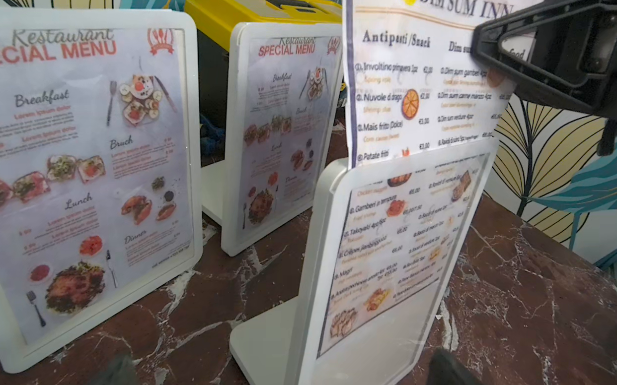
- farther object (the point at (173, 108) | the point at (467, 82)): the point at (173, 108)
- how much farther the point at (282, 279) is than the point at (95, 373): 0.124m
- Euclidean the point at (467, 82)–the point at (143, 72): 0.208m
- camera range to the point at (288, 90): 0.325m
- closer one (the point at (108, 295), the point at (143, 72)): the point at (143, 72)
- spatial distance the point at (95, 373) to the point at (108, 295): 0.052m
